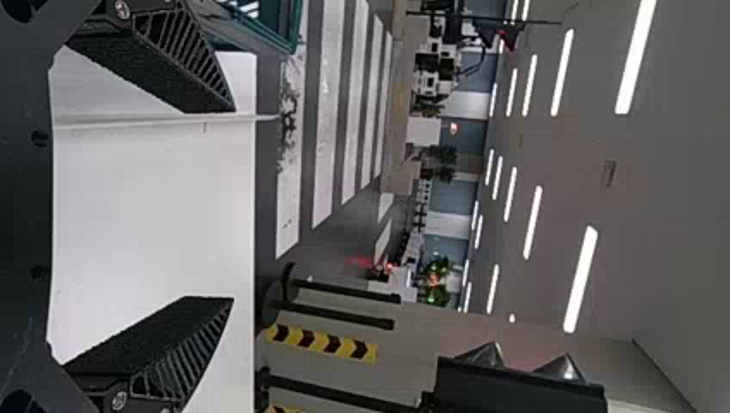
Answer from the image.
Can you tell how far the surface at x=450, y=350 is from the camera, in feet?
8.5 feet.
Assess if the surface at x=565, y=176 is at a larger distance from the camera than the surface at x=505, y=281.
No.
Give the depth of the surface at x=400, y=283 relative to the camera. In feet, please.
22.9 feet.
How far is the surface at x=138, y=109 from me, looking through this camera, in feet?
1.3 feet.
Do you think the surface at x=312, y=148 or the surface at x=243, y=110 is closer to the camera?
The surface at x=243, y=110.
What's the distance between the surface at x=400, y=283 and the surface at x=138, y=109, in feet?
22.4 feet.
